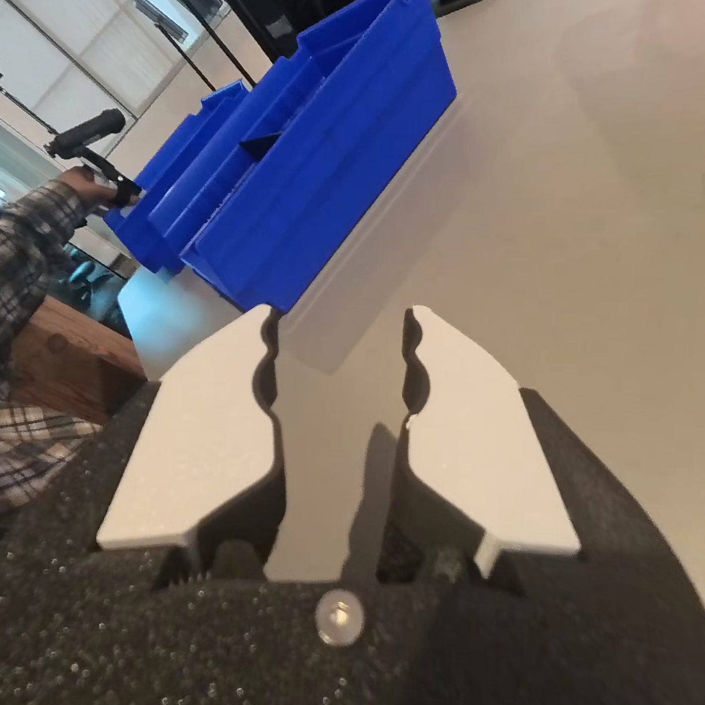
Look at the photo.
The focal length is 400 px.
Tell me how far into the scene the surface at (47,270) sits, measured from the camera. Use cm. Round it.

~57 centimeters.

Tell me how far into the scene the surface at (550,145) sits, measured from the camera. Use cm. Round it.

~27 centimeters.

Tell me how far into the scene the surface at (5,449) sits, measured from the camera. Use cm. Round it.

~34 centimeters.

